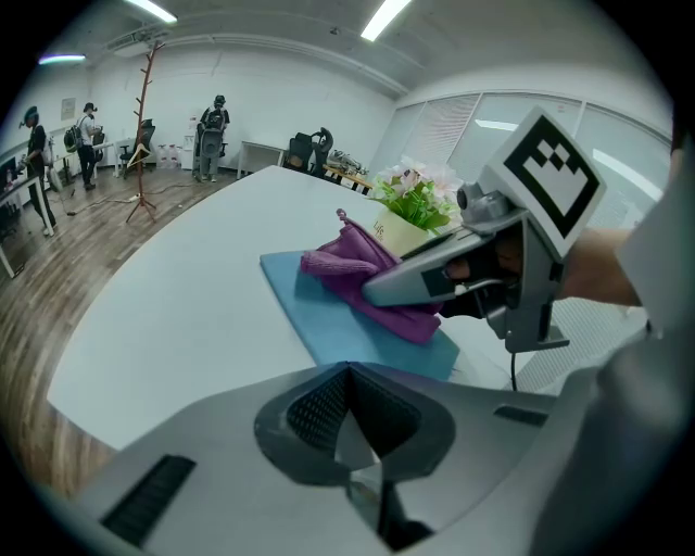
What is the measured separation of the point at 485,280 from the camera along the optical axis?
87 millimetres

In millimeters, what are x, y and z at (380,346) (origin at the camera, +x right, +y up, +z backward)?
(30, -61, -139)

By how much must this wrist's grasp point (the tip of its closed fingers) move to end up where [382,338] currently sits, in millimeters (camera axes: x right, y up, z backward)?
(25, -2, -37)

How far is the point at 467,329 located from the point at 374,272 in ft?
0.706

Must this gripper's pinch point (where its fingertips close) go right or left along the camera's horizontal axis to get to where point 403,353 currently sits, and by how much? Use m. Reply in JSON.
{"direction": "right", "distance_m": 0.045}

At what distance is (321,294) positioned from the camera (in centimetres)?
15.9

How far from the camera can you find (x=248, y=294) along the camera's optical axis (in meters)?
0.133

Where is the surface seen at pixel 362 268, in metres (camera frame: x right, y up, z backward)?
(0.013, 0.009, -0.138)

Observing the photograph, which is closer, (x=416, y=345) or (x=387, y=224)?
(x=416, y=345)

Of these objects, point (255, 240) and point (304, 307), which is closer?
point (304, 307)

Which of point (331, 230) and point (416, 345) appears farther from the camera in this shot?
point (331, 230)

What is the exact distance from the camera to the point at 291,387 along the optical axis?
69mm

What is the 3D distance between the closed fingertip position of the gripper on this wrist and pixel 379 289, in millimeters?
51

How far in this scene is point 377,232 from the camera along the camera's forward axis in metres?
0.322

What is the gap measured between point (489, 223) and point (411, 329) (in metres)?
0.107

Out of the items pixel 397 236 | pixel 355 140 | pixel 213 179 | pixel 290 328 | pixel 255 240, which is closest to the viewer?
pixel 290 328

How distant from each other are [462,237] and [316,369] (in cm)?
13.0

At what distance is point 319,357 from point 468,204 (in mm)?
165

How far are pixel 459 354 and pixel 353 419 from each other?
162mm

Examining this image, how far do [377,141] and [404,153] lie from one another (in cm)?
125.3

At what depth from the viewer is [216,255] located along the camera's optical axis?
0.150m

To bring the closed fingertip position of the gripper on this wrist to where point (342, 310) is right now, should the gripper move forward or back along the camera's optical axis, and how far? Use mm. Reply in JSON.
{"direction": "forward", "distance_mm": 44}

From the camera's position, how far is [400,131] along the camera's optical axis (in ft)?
7.484

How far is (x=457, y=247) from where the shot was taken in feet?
0.284

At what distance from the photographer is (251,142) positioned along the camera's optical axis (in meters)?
2.346

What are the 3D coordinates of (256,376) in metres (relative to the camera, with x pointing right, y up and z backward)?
(-0.059, -0.064, -0.090)

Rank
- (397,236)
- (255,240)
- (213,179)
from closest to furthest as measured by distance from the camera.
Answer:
(255,240) → (397,236) → (213,179)
